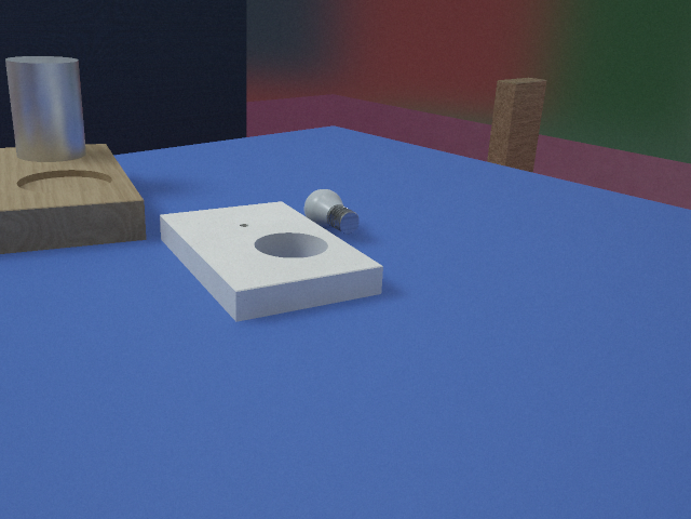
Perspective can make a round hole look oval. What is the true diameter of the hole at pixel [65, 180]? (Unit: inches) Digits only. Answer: 2
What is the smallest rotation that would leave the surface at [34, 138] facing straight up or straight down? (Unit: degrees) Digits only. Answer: 90
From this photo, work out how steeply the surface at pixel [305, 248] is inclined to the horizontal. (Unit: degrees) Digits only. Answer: 90
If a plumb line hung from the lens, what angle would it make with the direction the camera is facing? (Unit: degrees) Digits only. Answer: 69
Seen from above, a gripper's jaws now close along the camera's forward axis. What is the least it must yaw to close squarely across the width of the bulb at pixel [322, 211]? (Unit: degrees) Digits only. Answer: 58
